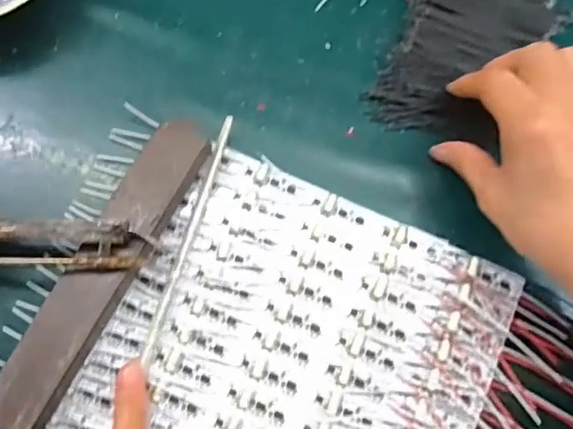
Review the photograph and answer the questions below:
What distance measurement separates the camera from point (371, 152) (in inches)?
14.87

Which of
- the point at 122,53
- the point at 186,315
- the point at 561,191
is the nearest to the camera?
the point at 561,191

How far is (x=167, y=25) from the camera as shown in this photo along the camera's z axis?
0.376 metres

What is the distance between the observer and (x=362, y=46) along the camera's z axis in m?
0.393

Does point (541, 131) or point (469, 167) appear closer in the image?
point (541, 131)

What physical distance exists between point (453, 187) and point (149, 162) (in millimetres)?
193

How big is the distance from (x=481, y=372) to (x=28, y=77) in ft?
1.093

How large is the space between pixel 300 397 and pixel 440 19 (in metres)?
0.255

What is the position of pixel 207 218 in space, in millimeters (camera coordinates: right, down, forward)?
(-50, 2, 347)

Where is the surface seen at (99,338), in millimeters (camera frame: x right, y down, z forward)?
(-109, 72, 317)

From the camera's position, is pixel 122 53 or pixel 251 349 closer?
pixel 251 349

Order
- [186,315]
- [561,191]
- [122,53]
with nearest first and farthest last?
[561,191]
[186,315]
[122,53]

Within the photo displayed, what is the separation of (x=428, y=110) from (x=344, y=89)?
0.056 m

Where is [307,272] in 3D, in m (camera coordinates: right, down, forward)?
(0.012, 0.035, 0.346)

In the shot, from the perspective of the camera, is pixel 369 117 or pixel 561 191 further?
pixel 369 117

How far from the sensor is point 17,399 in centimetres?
29.1

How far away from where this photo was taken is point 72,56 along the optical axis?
35.9 cm

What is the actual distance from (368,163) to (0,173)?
234 millimetres

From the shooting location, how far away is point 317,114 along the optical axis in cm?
37.6

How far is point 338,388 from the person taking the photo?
0.332 m

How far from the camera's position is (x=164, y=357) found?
0.323m

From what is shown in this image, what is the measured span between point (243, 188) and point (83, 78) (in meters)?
0.129

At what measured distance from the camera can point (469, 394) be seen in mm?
342
